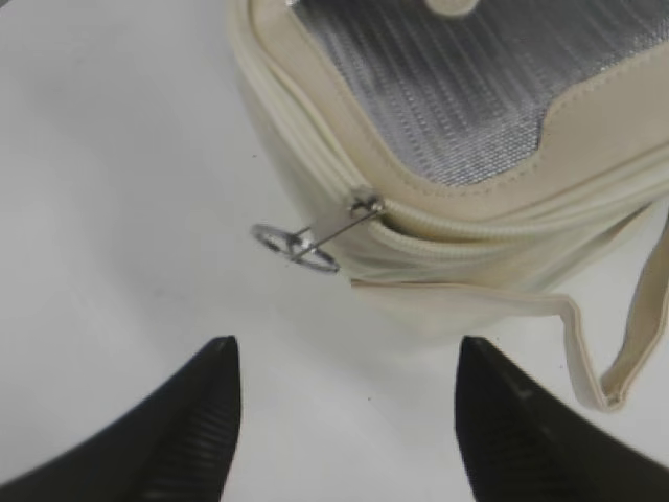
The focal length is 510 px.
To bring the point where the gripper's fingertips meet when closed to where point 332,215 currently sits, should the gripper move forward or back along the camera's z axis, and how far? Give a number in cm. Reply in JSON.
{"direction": "forward", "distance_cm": 3.0}

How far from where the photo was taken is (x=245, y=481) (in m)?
0.26

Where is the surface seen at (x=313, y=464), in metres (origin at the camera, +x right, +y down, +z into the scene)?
(-0.011, 0.114, 0.256)

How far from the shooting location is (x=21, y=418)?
10.80 inches

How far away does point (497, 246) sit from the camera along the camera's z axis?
146 mm

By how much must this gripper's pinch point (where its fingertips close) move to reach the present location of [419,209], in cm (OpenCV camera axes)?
(2.1, -4.2, 2.4)

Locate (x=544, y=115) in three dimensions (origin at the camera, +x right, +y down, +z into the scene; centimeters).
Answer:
(6.3, -3.6, 15.5)

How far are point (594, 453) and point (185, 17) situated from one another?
1.164 ft

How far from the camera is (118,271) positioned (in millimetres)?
296

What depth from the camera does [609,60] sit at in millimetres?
159

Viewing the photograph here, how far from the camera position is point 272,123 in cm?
15.6

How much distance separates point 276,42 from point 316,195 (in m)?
0.05

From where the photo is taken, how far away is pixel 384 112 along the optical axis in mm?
157

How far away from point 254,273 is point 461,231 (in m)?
0.17

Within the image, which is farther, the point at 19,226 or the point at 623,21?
the point at 19,226

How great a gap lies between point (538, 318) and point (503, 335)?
0.067 feet

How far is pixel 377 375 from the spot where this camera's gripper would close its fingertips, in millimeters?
153

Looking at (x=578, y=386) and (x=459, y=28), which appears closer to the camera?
(x=459, y=28)

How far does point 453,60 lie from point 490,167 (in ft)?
0.13

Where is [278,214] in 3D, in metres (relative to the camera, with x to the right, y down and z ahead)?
(-0.033, -0.011, 0.300)

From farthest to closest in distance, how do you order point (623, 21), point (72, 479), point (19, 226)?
1. point (19, 226)
2. point (623, 21)
3. point (72, 479)

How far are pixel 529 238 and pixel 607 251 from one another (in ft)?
0.49

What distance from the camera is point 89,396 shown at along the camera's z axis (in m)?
0.28

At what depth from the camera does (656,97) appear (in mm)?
154

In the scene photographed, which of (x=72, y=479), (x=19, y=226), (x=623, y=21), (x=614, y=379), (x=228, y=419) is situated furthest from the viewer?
(x=19, y=226)

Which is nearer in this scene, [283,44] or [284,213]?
[283,44]

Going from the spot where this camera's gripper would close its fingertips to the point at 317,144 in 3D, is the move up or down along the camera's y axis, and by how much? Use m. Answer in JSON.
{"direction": "up", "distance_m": 0.062}
